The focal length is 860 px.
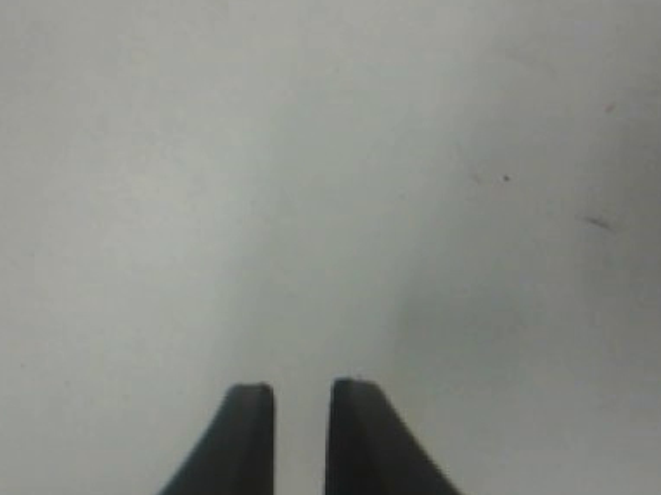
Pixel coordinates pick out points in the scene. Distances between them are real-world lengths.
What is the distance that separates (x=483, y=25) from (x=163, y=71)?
0.246 feet

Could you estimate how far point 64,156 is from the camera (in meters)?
0.206

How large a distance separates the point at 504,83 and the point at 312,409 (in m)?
0.089

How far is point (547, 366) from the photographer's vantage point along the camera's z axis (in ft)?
0.668

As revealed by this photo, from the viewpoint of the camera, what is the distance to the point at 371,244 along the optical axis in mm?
203

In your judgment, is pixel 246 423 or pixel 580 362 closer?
pixel 246 423

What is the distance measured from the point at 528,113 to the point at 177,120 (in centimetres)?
8.1

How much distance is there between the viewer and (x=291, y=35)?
19.9cm

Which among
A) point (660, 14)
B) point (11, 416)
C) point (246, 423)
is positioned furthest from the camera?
point (11, 416)

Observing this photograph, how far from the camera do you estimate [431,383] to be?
0.676ft

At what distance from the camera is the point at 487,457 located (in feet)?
0.680

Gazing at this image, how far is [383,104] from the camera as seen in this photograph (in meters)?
0.199

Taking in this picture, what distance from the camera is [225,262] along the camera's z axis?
0.206m

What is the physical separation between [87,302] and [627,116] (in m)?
0.133

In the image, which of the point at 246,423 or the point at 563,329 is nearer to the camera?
the point at 246,423

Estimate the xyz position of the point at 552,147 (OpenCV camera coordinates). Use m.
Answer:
(0.050, -0.023, 0.198)

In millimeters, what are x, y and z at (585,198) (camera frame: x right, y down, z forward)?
(58, -11, 199)

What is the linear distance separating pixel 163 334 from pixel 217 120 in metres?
0.054

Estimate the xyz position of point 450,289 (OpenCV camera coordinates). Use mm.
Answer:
(28, 10, 203)

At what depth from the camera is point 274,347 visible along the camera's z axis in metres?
0.208

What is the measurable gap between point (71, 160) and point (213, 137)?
3.5 centimetres

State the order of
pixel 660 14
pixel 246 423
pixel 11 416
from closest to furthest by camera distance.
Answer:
1. pixel 246 423
2. pixel 660 14
3. pixel 11 416
